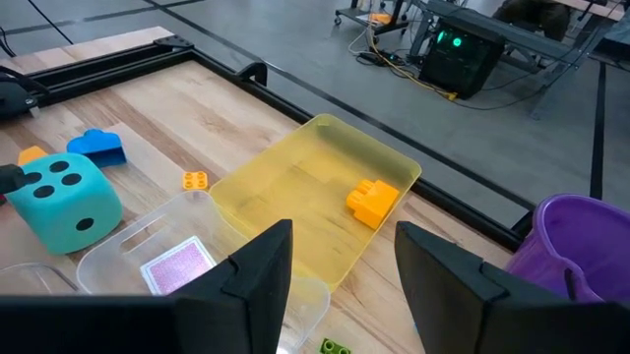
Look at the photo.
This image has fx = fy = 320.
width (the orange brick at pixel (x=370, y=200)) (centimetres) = 6
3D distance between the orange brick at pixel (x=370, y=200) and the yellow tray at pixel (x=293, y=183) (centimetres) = 12
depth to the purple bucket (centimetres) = 39
